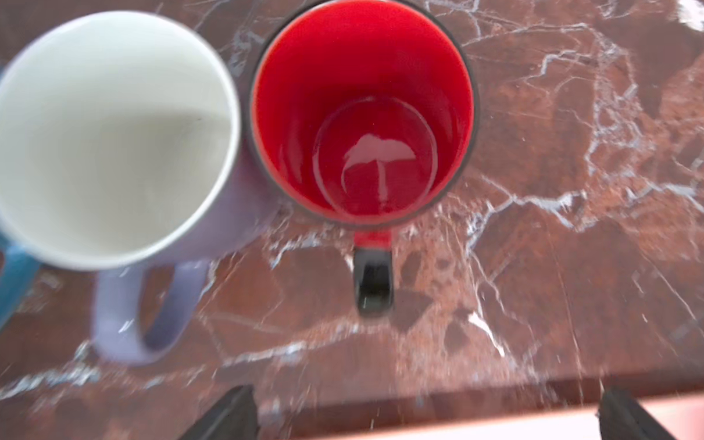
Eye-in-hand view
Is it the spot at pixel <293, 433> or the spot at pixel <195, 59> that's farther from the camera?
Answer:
The spot at pixel <293, 433>.
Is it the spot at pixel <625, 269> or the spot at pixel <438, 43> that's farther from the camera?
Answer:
The spot at pixel <625, 269>.
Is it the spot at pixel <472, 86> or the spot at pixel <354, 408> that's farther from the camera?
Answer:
The spot at pixel <354, 408>.
